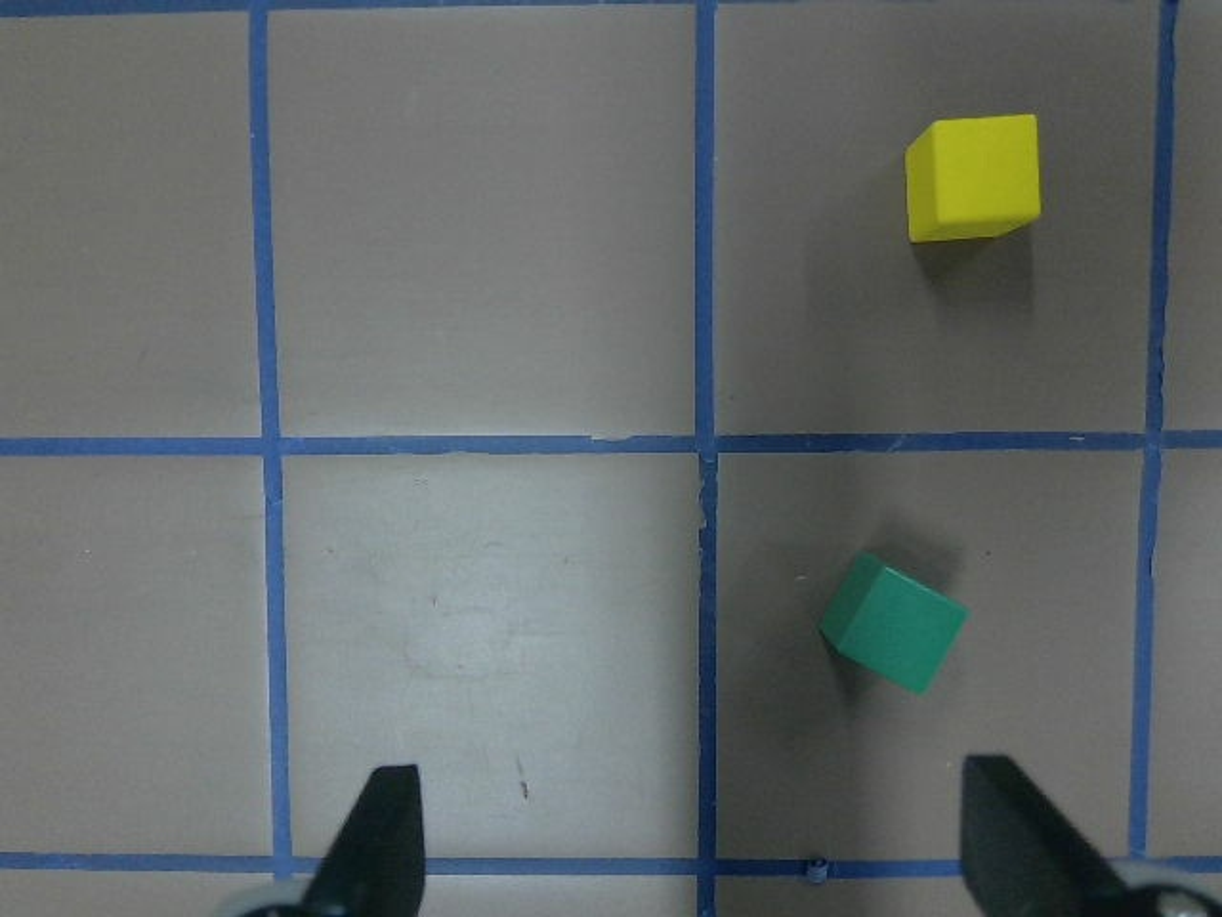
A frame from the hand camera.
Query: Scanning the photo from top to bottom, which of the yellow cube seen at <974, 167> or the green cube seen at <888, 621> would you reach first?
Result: the yellow cube
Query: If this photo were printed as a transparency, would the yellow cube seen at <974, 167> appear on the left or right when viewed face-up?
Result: right
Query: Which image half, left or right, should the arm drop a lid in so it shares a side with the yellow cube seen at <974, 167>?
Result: right
